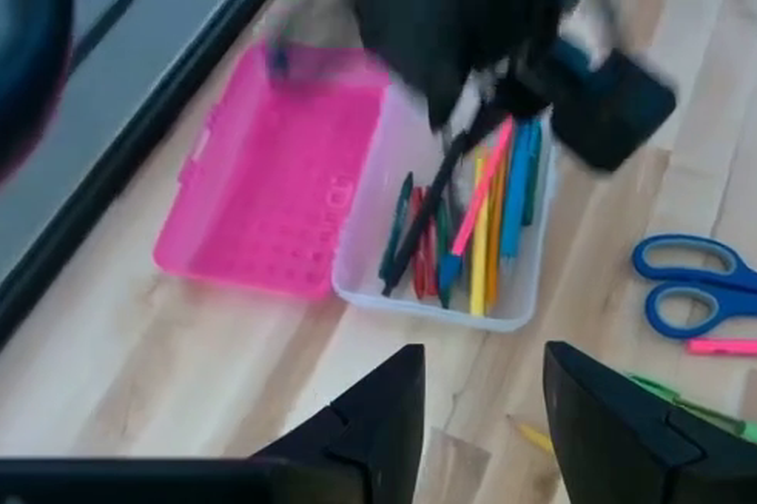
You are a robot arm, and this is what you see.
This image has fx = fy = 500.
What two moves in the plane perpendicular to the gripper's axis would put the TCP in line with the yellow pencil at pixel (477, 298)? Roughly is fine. Right by 1 centimetre / down by 7 centimetres.
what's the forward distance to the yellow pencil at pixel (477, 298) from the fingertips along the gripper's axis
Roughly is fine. 22 centimetres.
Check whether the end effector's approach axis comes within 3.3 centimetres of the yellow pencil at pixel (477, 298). No.
